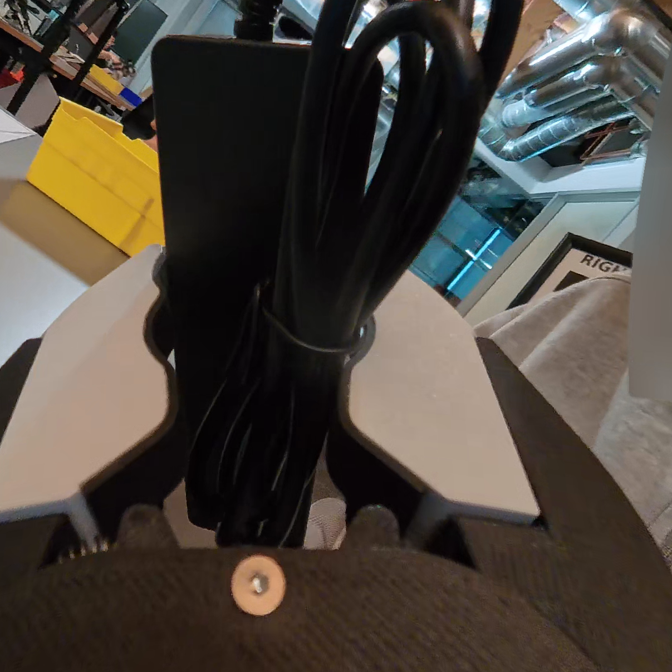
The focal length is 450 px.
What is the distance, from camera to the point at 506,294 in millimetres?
3879

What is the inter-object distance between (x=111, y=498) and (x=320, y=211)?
0.189 ft

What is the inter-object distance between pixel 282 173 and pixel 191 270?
0.112 feet

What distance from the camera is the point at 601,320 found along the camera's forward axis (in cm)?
35.4

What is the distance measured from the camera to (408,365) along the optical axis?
0.291 feet

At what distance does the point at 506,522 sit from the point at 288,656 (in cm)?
3.4

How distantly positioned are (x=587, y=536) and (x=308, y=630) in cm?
3.9

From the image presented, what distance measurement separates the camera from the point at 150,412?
7.3cm

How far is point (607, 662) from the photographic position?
0.188 ft

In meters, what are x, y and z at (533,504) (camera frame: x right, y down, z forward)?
(0.026, 0.022, 0.070)

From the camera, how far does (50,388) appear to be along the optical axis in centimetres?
7.4

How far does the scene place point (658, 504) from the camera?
11.35 inches

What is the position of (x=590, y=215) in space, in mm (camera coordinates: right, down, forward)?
(1865, -950, 3622)

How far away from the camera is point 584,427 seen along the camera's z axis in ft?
1.117

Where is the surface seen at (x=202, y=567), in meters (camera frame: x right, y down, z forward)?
(-0.016, 0.026, 0.054)

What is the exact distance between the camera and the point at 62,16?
931 millimetres

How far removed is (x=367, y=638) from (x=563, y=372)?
339 mm
